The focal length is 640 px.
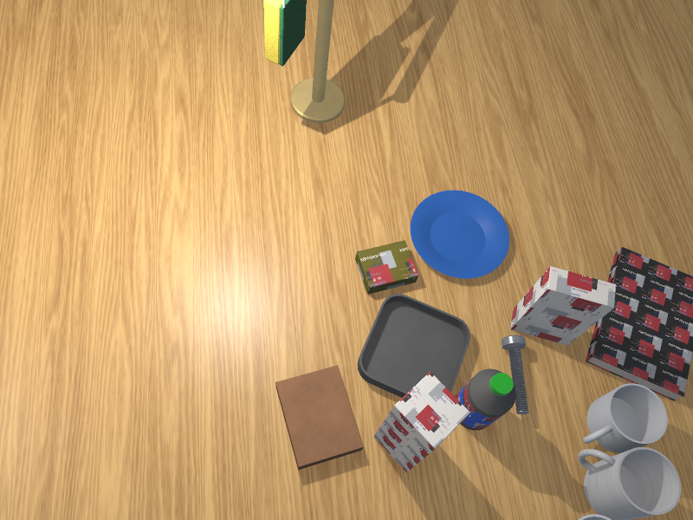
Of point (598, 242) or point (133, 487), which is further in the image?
point (598, 242)

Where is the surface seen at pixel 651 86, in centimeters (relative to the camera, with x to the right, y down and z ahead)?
(65.3, -37.1, 137.2)

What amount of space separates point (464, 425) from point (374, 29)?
84.6 cm

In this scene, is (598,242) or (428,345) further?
(598,242)

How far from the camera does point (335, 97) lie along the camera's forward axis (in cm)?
125.7

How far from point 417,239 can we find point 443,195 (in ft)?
0.357

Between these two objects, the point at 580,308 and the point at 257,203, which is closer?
the point at 580,308

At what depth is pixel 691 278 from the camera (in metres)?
1.134

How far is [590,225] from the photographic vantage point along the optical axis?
1197 millimetres

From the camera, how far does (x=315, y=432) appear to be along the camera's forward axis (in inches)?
37.56

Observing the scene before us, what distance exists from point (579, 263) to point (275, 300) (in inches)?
21.65

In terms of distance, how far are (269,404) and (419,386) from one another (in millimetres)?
277

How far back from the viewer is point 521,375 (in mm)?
1024

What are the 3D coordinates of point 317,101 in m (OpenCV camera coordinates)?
(-0.056, -0.307, 1.246)

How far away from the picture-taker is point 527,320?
1041mm

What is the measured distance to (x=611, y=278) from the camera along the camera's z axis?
3.719 ft

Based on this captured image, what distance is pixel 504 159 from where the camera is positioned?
49.08 inches
